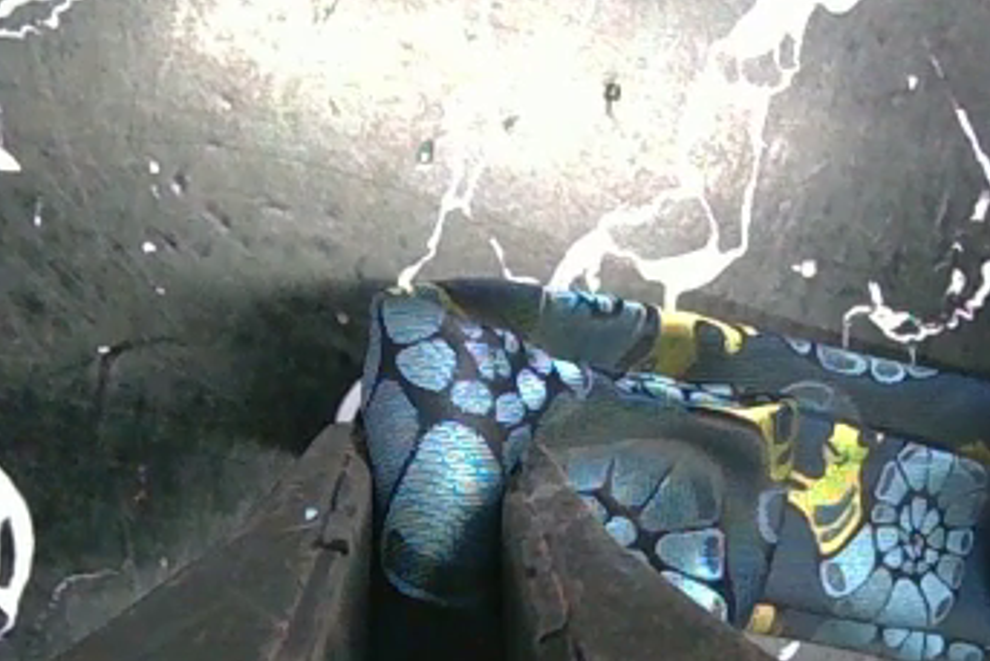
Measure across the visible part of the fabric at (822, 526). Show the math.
Actual size ≈ 4.6 cm
Opposite edges: (808, 638), (846, 352)
Size in pixels = √((846 − 808)² + (638 − 352)²) = 289 px
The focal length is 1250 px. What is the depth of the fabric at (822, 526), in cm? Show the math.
Depth = focal length × actual size ÷ size in pixels = 1250 × 4.6 ÷ 289 = 19.9 cm
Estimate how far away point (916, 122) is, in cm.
22.8
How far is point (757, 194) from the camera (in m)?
0.221
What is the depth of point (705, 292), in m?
0.221
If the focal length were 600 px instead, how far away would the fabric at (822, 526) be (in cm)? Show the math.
Depth = focal length × actual size ÷ size in pixels = 600 × 4.6 ÷ 289 = 9.6 cm
